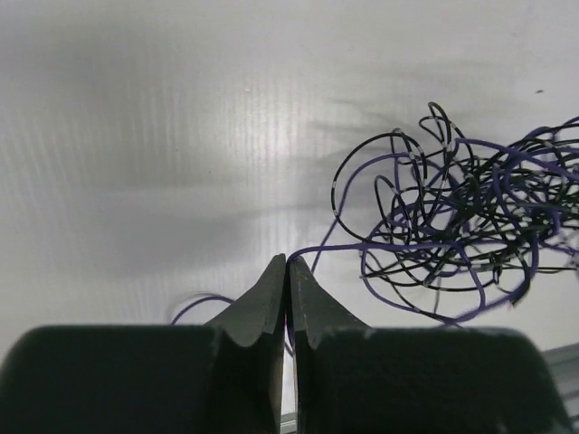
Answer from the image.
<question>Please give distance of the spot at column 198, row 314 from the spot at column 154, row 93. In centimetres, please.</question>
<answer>Approx. 11.2 centimetres</answer>
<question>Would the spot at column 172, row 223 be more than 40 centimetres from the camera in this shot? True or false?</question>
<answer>False</answer>
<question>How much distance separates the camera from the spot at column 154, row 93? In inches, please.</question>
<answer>Approx. 6.1 inches</answer>
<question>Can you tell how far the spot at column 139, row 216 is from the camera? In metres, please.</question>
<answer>Approx. 0.168 metres</answer>
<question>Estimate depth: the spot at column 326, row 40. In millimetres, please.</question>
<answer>Approx. 167 millimetres</answer>
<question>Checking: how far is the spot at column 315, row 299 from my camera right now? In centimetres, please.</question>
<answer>Approx. 9.6 centimetres</answer>
